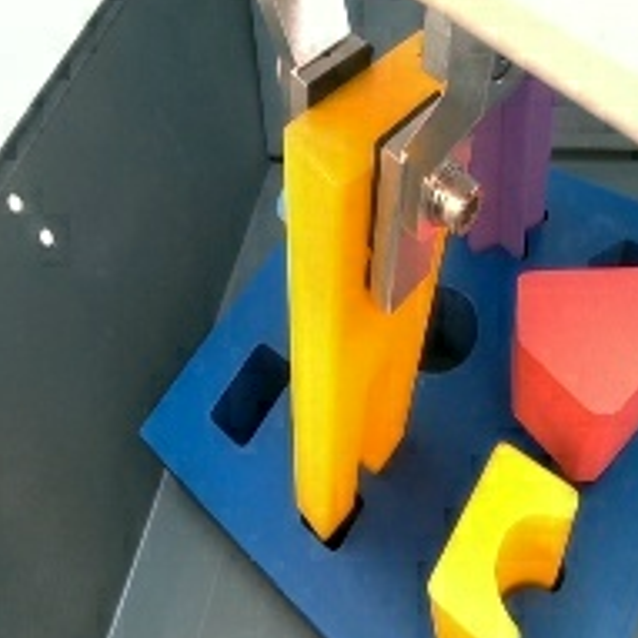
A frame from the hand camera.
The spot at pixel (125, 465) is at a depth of 31 cm.
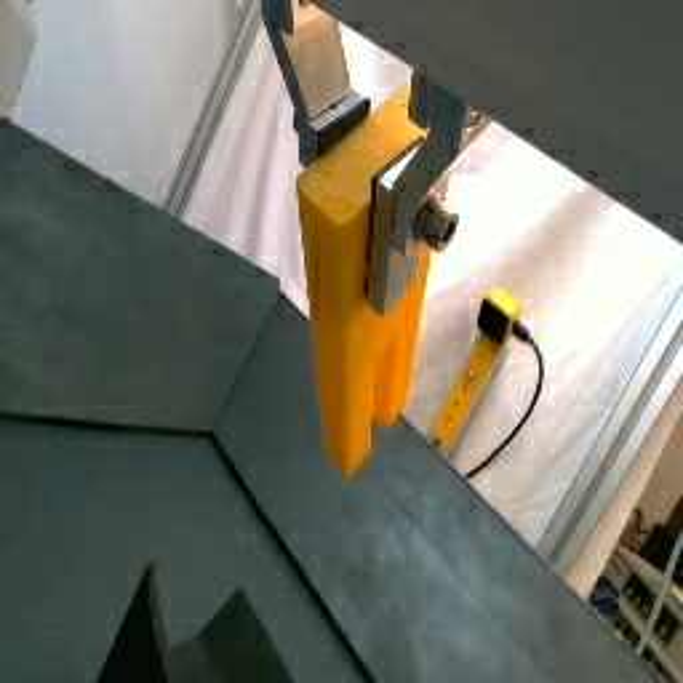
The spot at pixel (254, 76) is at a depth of 99 cm.
